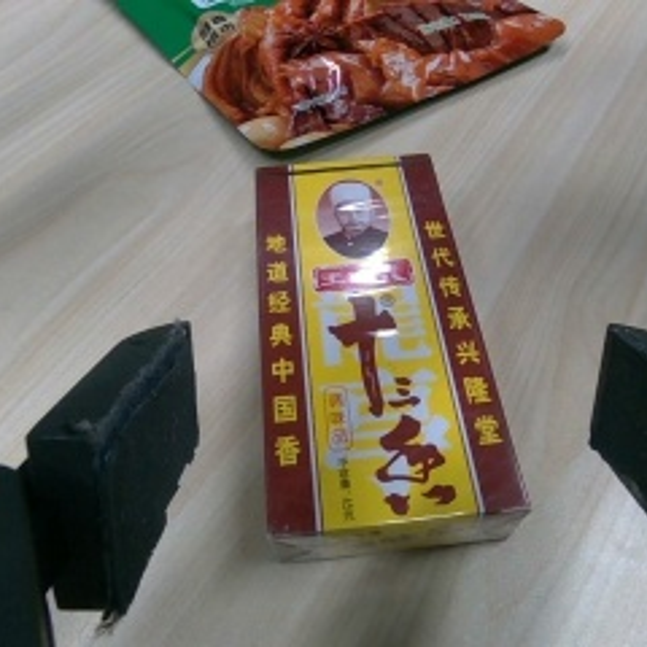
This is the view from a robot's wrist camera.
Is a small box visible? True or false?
true
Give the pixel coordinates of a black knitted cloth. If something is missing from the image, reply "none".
none
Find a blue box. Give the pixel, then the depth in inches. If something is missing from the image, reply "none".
none
